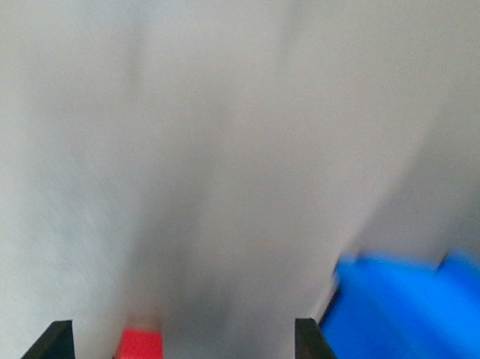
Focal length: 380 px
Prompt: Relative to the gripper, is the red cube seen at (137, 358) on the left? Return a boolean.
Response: true

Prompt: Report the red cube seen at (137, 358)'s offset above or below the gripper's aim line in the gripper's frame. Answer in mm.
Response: The gripper's vertical error to the red cube seen at (137, 358), expressed in its own frame, is 107 mm down.

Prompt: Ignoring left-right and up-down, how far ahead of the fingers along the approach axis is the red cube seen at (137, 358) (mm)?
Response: Projected onto the approach axis, the distance from the fingertips to the red cube seen at (137, 358) comes to 152 mm.

